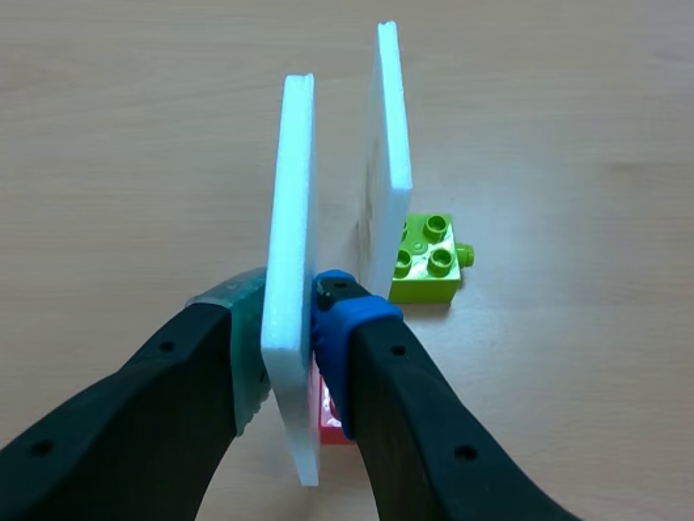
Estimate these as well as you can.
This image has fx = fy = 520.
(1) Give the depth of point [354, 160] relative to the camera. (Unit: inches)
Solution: 10.5 inches
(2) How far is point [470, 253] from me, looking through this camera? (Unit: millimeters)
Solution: 219 millimeters
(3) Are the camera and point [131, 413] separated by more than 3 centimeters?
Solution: yes
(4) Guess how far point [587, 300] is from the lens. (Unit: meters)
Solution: 0.224 meters
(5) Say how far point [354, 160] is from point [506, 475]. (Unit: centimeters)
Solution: 22.0 centimeters
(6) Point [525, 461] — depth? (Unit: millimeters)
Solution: 190 millimeters
